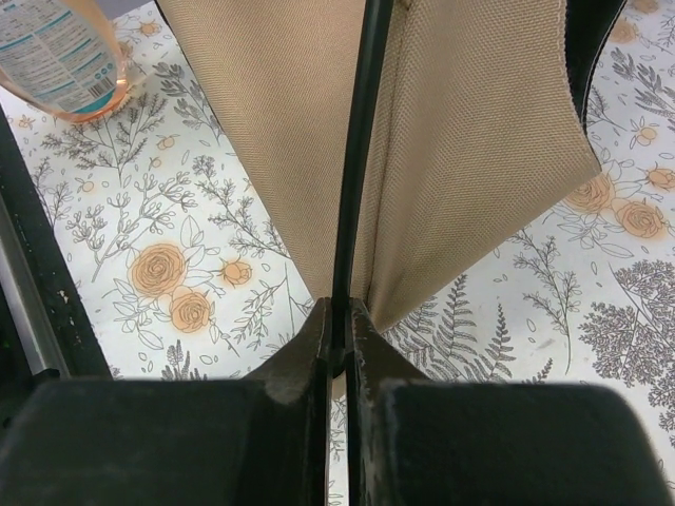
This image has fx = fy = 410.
What depth would a depth sensor at the camera report for the point at (140, 328) in cm? No need to be exact. Answer: 27
please estimate depth for the point at (439, 35)
Report lengths in cm. No need to be exact. Answer: 12
distance from the point at (349, 335) to the point at (42, 334) in cm? No need to be exact. Answer: 26
From this vantage point, how far off is the point at (455, 318) in cm? No need to be exact. Answer: 26
Pick the farther one: the point at (219, 224) or the point at (349, 335). Answer: point at (219, 224)
